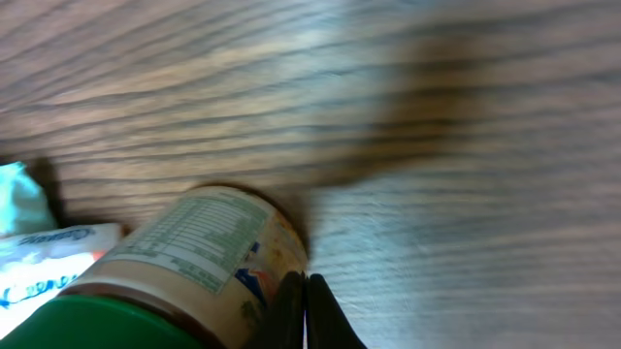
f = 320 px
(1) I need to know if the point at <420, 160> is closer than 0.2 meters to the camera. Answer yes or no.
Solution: Yes
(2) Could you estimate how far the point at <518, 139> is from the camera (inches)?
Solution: 3.8
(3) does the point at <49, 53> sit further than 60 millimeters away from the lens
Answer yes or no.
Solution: Yes
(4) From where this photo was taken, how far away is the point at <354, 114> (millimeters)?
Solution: 104
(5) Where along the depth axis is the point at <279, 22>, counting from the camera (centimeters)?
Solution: 9.8
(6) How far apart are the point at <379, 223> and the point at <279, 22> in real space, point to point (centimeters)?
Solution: 7.8
